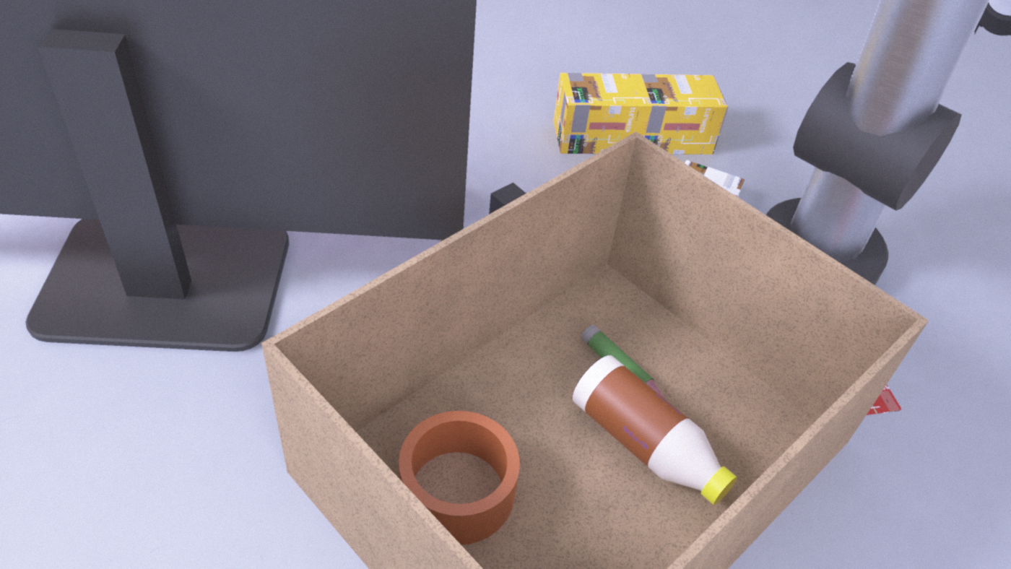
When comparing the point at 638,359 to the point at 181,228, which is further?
the point at 181,228

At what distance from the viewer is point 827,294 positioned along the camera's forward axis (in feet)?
2.35

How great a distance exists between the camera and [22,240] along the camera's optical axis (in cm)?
87.7

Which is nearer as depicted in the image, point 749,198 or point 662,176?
point 662,176

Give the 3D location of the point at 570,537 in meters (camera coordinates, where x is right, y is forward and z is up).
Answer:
(0.052, 0.696, -0.205)

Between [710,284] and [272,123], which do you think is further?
[710,284]

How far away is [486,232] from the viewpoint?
70.8cm

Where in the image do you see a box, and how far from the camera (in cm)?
[640, 108], 100.6 cm

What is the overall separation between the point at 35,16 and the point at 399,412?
42.4cm

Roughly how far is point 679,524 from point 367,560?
10.06 inches

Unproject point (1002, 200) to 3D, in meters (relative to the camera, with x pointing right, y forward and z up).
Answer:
(0.607, 1.051, 0.103)

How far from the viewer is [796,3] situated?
4.454ft

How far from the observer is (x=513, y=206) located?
2.347ft

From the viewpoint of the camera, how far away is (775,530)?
0.72 metres

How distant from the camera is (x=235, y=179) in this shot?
75.3cm

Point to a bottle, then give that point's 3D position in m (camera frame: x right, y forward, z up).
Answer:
(651,428), at (0.122, 0.715, -0.120)

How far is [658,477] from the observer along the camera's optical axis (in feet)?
2.43

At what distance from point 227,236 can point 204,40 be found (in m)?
0.28

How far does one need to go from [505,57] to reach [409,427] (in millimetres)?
619
